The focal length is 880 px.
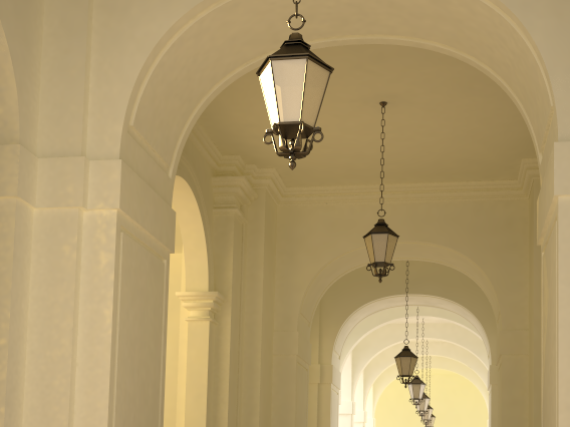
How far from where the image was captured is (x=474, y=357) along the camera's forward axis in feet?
105

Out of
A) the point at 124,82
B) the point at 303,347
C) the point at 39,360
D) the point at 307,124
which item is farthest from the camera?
the point at 303,347

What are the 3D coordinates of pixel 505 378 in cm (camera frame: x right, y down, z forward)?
(378, 278, 1477)

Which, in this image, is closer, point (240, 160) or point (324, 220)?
point (240, 160)

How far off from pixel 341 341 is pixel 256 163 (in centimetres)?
706

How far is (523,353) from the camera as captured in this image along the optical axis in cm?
1481

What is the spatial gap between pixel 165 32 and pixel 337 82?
458 cm

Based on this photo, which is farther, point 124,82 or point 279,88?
point 124,82

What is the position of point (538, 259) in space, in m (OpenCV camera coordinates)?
(4.09, 0.73, 14.28)

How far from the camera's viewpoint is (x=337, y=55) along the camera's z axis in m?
11.6

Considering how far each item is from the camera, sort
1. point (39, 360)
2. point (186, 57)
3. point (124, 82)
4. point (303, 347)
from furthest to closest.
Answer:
point (303, 347), point (186, 57), point (124, 82), point (39, 360)

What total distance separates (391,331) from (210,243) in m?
15.9

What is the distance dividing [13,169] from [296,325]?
899cm

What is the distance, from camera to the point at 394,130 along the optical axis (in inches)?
540

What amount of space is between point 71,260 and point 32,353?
844mm

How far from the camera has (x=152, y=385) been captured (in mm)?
8180

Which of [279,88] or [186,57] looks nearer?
[279,88]

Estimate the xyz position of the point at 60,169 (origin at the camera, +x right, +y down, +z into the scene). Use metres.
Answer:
(-1.88, -0.34, 7.68)

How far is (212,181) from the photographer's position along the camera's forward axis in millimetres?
14734

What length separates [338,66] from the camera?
1183 cm

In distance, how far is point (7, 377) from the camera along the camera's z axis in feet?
22.8

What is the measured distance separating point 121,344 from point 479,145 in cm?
827

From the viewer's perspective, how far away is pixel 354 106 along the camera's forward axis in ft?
42.5
